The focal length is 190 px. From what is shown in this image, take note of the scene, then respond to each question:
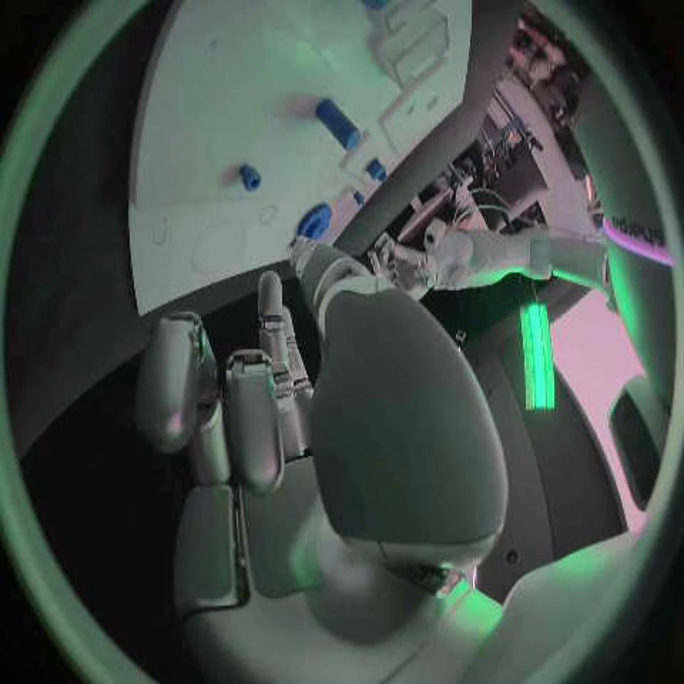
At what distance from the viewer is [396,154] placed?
259mm

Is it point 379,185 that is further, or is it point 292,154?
point 379,185

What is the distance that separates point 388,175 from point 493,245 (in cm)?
26.1

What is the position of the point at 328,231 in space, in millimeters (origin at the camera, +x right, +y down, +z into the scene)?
(-19, -174, 357)

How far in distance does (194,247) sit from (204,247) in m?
0.012

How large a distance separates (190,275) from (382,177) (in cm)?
29.2

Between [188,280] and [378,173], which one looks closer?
[188,280]

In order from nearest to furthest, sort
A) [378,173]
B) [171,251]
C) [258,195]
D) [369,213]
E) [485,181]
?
1. [171,251]
2. [258,195]
3. [378,173]
4. [369,213]
5. [485,181]

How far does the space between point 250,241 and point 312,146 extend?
4.48 inches

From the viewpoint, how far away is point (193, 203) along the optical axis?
0.348ft

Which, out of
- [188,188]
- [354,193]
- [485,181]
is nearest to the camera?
[188,188]

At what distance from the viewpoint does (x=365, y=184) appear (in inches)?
11.36

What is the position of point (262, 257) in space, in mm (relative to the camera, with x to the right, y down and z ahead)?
(-109, -98, 257)

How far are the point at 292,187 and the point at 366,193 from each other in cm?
19.9

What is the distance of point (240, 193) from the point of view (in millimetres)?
137

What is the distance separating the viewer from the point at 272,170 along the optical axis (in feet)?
0.470

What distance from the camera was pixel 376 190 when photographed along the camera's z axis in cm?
34.4

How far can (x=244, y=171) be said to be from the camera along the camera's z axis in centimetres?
11.1

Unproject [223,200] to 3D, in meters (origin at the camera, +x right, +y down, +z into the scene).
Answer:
(-0.097, -0.095, 0.128)

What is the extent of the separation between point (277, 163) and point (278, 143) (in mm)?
18

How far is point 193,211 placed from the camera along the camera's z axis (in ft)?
0.366

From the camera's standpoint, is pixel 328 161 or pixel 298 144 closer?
pixel 298 144

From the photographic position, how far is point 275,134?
0.371 feet
